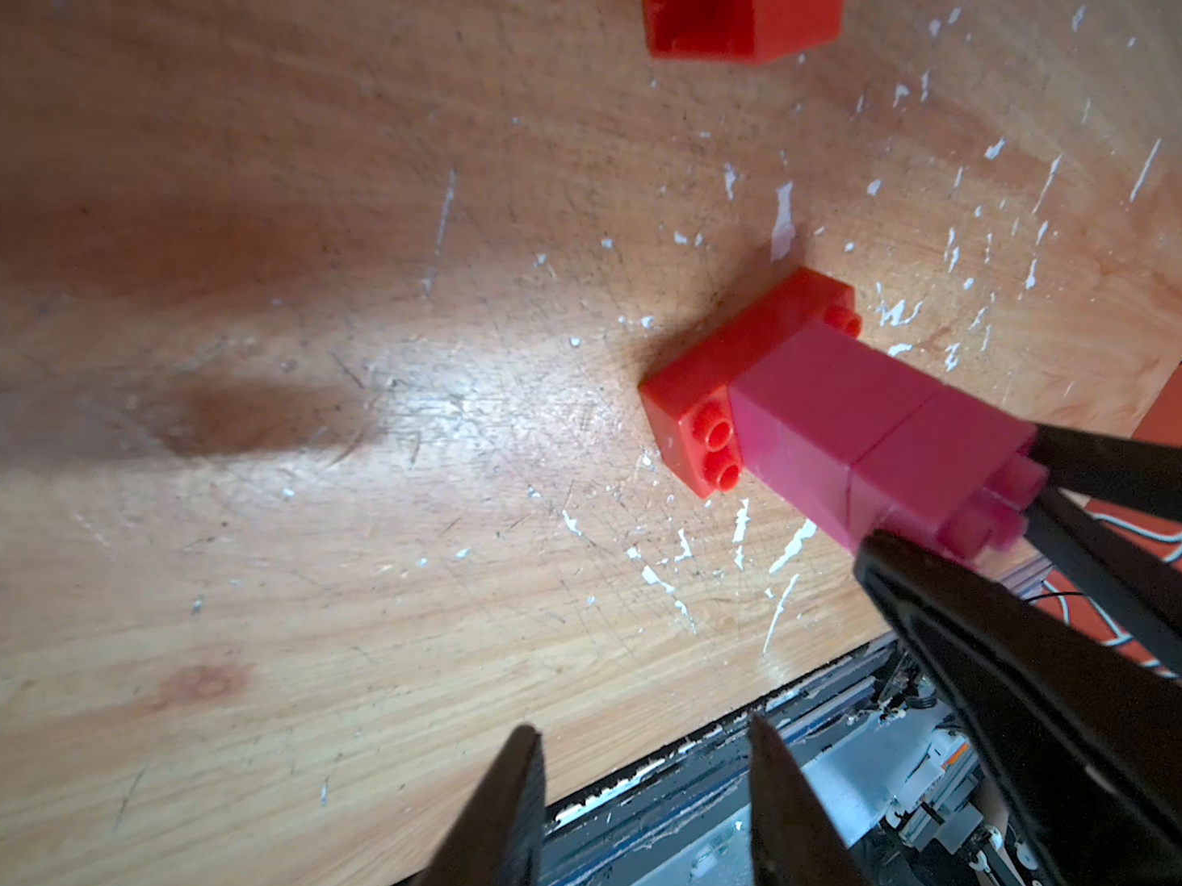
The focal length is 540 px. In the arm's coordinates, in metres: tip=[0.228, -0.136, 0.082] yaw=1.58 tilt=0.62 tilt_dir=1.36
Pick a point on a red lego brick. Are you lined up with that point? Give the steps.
Red lego brick: pixel (749, 19)
Going straight down, the gripper lands at: (491, 526)
Gap right in the picture ≈ 0.045 m
Gap up in the picture ≈ 0.099 m
Picture right, in the arm's axes = (cos(yaw), sin(yaw)) = (cos(1.58), sin(1.58)) = (-0.009, 1.000)
Picture up, in the arm's axes = (-sin(yaw), cos(yaw)) = (-1.000, -0.009)
Move = gap right · picture right + gap up · picture up = 0.045 · (-0.009, 1.000) + 0.099 · (-1.000, -0.009) = (-0.099, 0.044) m
Target = tip + move = (0.228, -0.136) + (-0.099, 0.044) = (0.129, -0.092) m
Distance to move = √((-0.099)² + 0.044²) = 0.108 m
Lined up (within 0.02 m)? 0.108 ≥ 0.02, so no
